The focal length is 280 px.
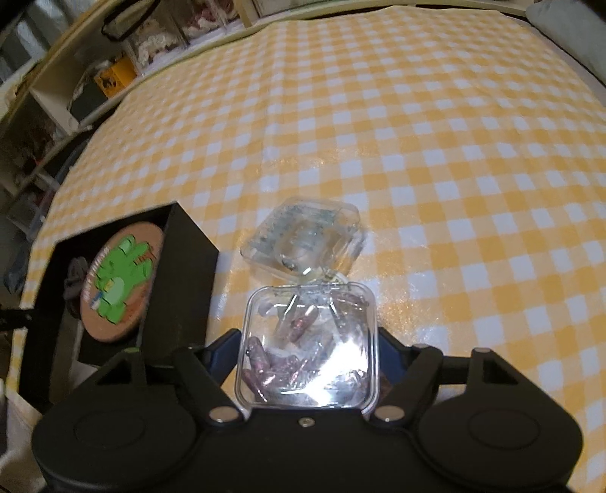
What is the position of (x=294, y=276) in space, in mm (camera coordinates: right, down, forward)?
(-10, 8, 186)

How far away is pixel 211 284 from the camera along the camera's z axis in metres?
0.220

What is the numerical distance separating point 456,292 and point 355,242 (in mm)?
83

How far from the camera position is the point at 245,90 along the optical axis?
0.347 metres

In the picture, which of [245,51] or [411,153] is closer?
[411,153]

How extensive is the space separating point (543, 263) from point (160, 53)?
0.892 meters

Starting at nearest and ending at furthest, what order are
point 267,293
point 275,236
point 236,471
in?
1. point 236,471
2. point 267,293
3. point 275,236

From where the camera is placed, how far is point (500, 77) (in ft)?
0.789

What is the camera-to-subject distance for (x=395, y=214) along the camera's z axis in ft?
0.689

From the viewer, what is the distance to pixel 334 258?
193 mm

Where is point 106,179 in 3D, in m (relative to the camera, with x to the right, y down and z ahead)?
(-0.325, -0.135, 0.351)

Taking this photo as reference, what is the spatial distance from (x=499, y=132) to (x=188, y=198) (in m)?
0.333

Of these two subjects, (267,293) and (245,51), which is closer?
(267,293)

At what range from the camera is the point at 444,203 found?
202 millimetres

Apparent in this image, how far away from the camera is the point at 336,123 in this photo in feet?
0.895

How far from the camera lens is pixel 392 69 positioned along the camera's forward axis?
0.292m

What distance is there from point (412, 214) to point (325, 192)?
3.04 inches

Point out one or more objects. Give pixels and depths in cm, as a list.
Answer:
- box (181,273): 18.2 cm
